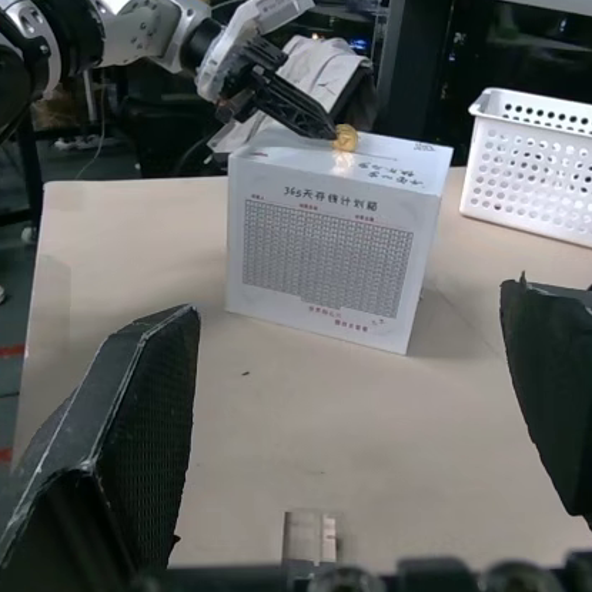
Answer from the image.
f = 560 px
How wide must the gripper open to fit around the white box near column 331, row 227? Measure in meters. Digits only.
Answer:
0.160
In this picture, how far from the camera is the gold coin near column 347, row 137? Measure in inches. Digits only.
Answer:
18.1
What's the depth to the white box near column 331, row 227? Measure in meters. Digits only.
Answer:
0.424
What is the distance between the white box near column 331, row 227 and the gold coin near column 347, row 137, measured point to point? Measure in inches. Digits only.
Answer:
3.4
